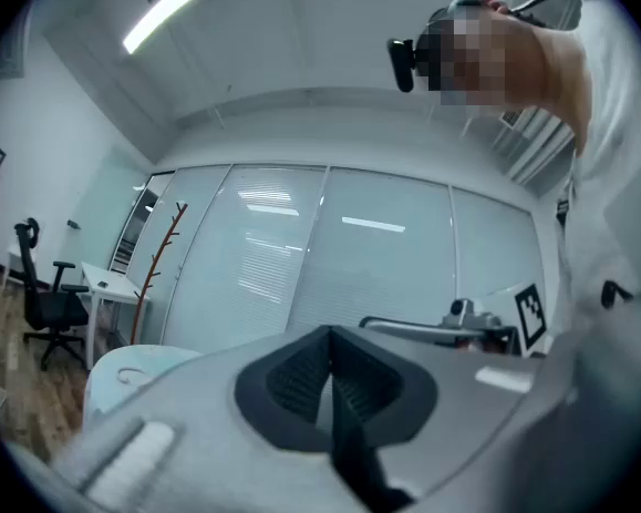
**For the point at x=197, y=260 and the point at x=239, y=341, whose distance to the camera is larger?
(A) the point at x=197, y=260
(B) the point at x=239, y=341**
A

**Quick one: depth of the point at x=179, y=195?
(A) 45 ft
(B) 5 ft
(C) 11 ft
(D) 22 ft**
B

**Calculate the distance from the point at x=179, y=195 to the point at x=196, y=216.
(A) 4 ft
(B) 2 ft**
B

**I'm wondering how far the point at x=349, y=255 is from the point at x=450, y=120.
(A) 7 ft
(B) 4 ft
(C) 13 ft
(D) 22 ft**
A

